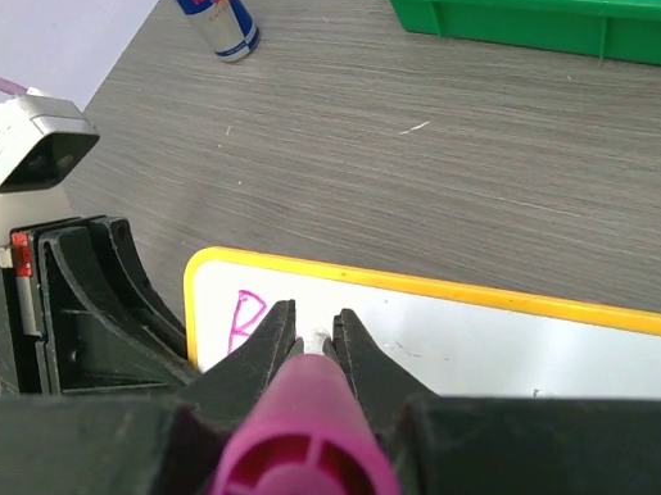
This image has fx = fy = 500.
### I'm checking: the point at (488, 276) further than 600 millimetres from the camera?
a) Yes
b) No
b) No

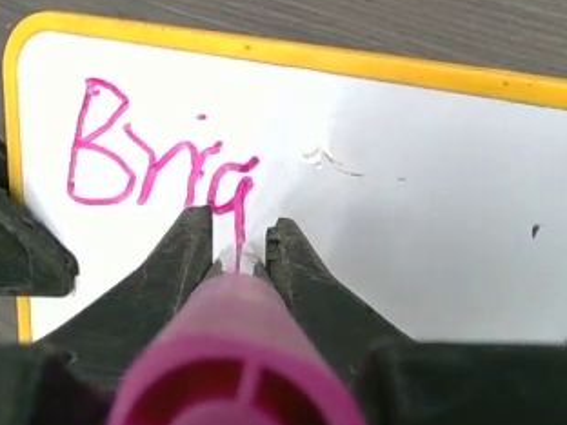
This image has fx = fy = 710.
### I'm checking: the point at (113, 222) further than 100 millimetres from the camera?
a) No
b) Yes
b) Yes

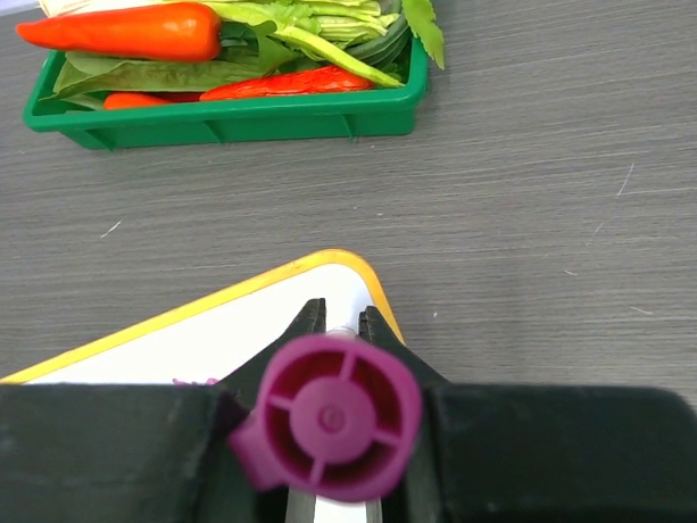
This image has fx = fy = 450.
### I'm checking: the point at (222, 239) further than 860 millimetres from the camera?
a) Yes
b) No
b) No

